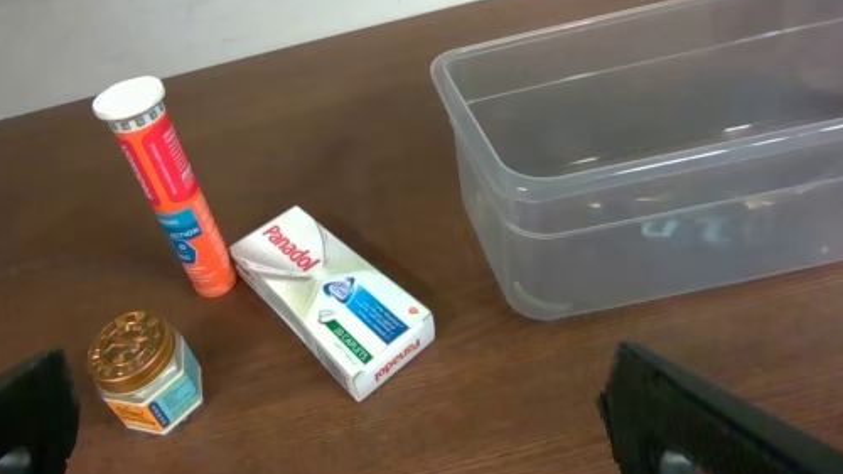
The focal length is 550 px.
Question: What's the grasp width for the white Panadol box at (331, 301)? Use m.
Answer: Roughly 0.052 m.

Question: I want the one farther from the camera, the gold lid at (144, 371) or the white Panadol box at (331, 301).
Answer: The white Panadol box is further away.

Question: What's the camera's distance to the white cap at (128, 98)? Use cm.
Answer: Roughly 25.8 cm.

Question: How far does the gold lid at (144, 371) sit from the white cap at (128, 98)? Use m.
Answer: approx 0.125 m

